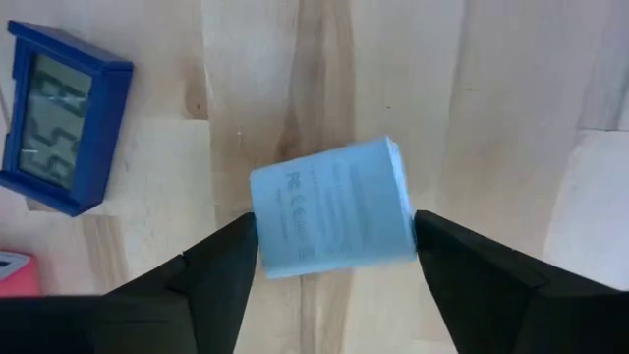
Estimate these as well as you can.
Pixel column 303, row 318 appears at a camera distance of 15 cm.
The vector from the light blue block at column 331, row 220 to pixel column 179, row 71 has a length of 8 cm.
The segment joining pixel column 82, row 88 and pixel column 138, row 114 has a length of 2 cm.
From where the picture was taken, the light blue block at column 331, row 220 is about 10 cm away.
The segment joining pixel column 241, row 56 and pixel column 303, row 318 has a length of 12 cm.
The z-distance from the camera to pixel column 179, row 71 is 12 cm.
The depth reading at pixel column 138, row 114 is 13 cm.
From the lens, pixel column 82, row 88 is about 11 cm away.
